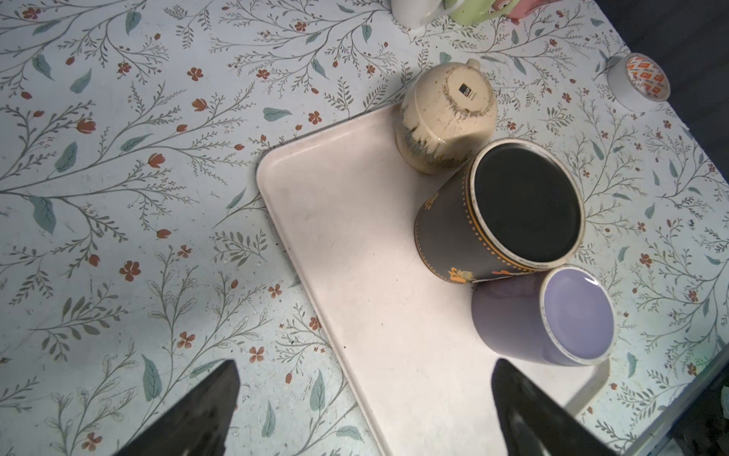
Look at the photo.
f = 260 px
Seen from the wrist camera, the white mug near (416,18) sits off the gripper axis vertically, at 0.17 m up.
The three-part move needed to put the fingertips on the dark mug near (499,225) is 0.10 m right, 0.00 m up and 0.11 m forward.
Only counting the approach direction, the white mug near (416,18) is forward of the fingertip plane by 0.38 m.
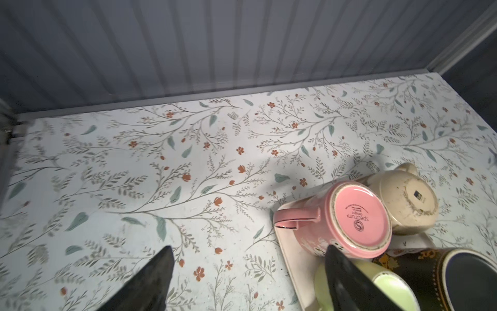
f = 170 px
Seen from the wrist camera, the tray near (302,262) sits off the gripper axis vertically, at 0.19 m down.
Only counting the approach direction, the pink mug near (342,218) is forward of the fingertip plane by 0.09 m.
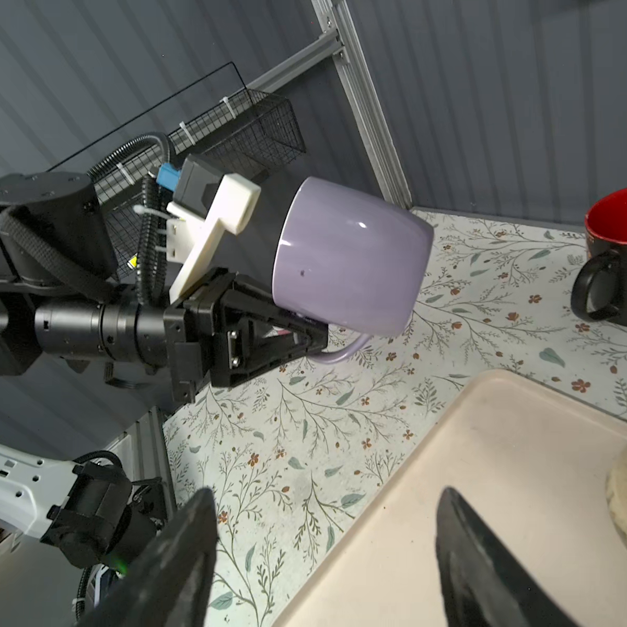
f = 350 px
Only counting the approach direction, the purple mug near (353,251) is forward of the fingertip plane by 0.13 m.
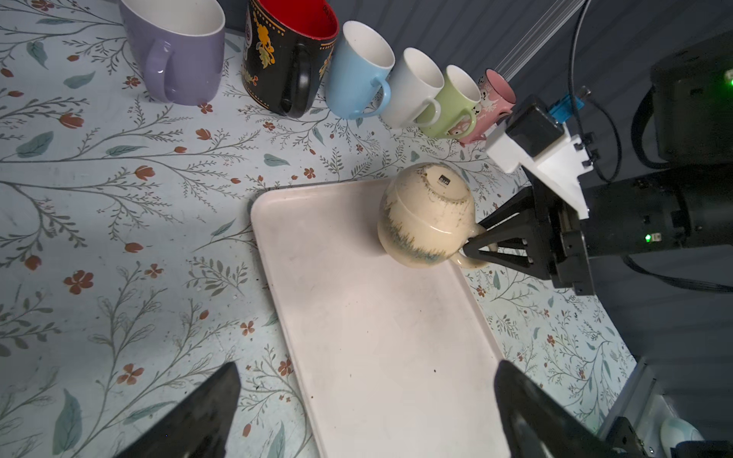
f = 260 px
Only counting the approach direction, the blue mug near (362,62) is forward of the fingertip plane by 0.33 m.
